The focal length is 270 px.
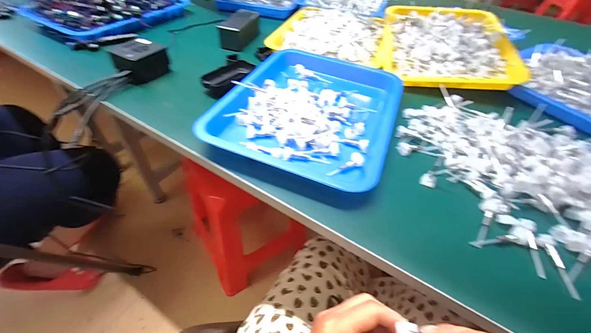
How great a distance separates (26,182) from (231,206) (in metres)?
0.420

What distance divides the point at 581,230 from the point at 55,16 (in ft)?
3.268

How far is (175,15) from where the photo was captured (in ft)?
2.435

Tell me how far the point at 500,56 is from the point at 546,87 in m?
0.109

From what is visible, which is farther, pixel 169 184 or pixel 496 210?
pixel 169 184

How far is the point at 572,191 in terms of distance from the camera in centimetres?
32.4

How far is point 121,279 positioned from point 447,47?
122.8 cm

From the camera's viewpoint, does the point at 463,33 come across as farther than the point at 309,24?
No

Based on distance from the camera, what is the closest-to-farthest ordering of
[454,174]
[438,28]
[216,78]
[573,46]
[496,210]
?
[496,210] → [454,174] → [216,78] → [438,28] → [573,46]

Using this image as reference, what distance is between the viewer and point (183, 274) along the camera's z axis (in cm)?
105.3

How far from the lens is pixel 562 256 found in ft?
0.983

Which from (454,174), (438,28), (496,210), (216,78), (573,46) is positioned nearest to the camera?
(496,210)

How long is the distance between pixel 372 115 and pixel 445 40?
0.263 meters

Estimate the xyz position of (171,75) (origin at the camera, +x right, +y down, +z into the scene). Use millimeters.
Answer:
(-253, -186, 541)

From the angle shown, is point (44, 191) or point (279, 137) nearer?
point (279, 137)

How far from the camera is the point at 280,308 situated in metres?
0.455

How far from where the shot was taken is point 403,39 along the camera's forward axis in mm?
606

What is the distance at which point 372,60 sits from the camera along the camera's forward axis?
0.575 meters

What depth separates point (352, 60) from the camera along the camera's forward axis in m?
0.580

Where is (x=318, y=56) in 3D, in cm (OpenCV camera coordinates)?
(4.7, -23.0, 55.7)

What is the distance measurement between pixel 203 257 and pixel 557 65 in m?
1.203

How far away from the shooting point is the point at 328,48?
585 mm

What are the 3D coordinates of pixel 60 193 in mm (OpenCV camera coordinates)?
(-516, 58, 582)
